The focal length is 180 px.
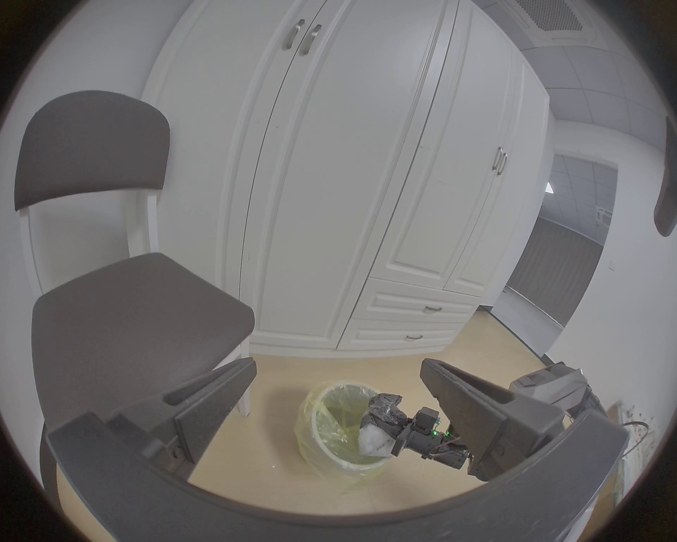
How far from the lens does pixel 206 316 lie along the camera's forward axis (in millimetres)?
259

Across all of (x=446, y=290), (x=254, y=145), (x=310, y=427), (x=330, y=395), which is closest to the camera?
(x=310, y=427)

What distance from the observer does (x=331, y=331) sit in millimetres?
699

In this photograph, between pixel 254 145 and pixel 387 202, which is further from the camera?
pixel 387 202

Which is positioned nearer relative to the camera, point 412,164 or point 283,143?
point 283,143

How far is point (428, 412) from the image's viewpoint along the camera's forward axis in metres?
0.273

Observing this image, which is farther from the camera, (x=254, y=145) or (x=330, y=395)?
(x=330, y=395)

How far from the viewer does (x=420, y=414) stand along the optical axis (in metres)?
0.269

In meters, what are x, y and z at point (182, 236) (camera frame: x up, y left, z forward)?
(0.097, 0.431, 0.408)

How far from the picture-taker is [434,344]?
961 mm

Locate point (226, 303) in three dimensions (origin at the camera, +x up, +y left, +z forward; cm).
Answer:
(-5.9, 20.5, 30.1)

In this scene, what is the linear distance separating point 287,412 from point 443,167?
3.157 ft

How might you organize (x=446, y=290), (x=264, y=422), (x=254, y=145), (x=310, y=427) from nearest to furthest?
(x=310, y=427)
(x=254, y=145)
(x=264, y=422)
(x=446, y=290)

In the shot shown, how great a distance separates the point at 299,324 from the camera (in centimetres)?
64.6

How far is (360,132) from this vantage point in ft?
1.311

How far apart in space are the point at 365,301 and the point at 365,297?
0.61 inches

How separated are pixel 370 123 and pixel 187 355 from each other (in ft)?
1.998

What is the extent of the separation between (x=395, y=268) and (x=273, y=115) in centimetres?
57.7

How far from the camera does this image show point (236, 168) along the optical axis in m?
0.374

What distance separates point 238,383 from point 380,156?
54.3 centimetres

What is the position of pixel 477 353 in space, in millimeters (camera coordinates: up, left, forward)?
(-644, -1094, 1142)

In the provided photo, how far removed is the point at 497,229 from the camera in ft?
2.205

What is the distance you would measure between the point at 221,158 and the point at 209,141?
5.5cm
